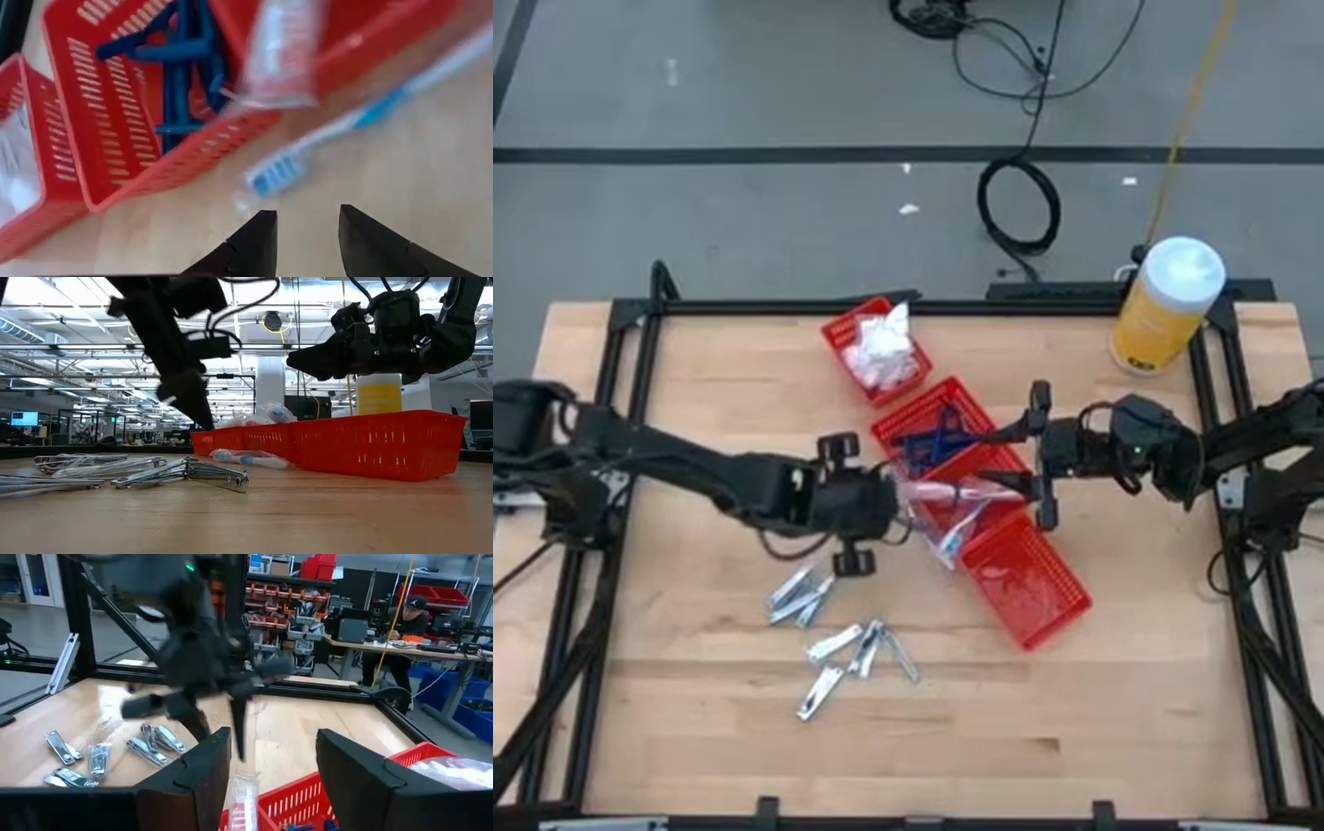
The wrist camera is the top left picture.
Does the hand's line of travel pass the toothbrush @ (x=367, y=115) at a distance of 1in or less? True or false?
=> false
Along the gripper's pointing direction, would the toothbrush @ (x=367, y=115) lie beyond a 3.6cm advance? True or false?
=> true
